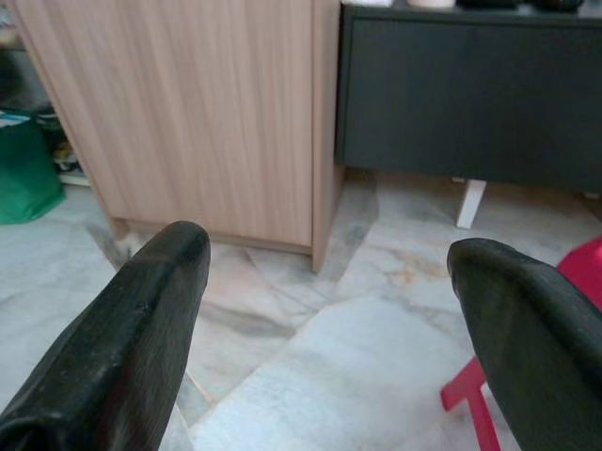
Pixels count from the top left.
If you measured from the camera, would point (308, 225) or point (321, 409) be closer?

point (321, 409)

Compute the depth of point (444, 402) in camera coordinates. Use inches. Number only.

27.5

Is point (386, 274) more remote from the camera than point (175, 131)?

yes

